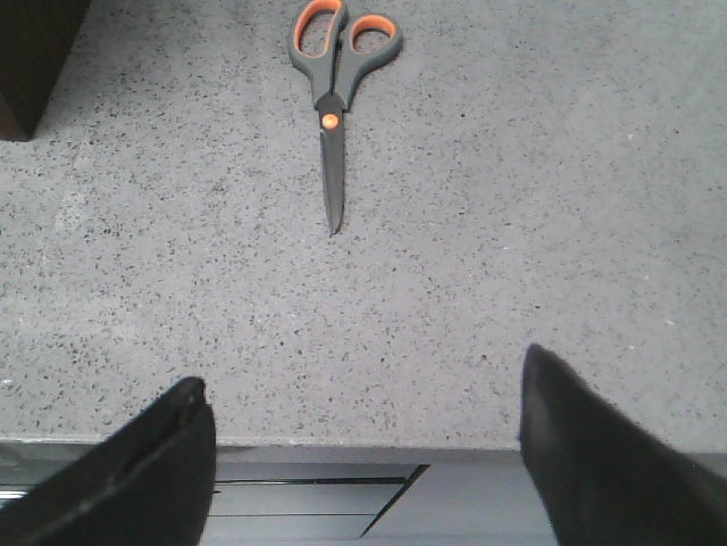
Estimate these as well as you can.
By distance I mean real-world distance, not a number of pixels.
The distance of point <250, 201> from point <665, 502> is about 0.282 m.
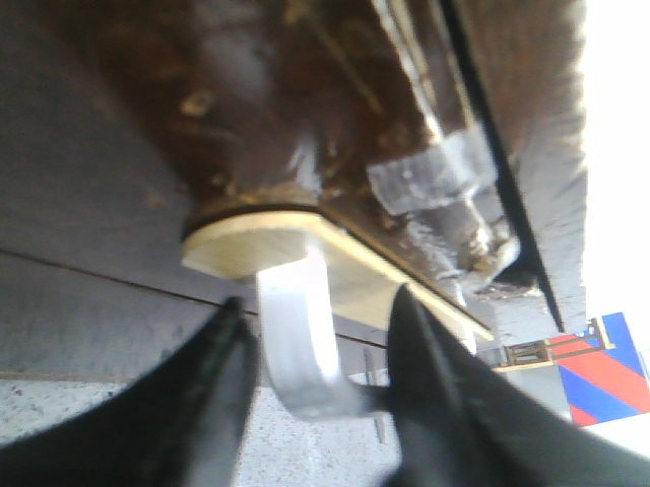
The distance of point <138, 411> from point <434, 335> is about 0.055 m.
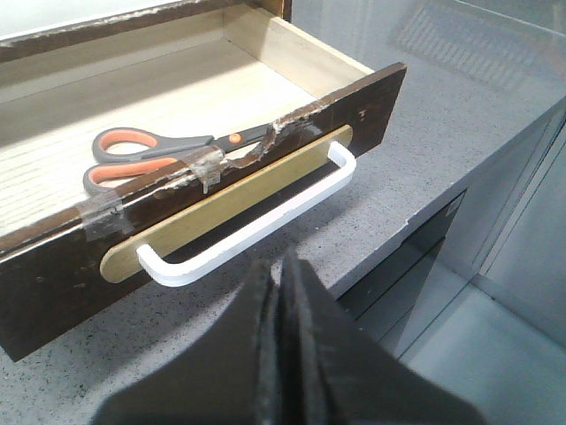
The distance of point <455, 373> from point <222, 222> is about 1.140 m.
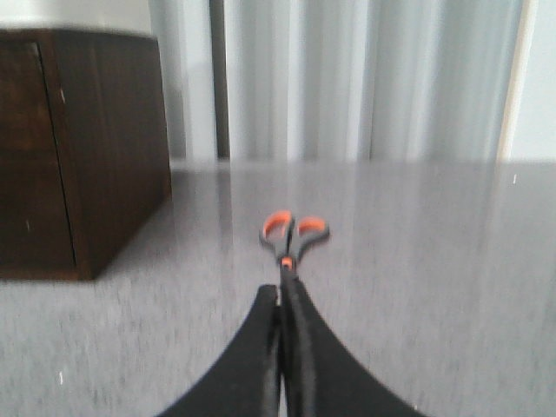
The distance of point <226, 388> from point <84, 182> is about 0.337 m.
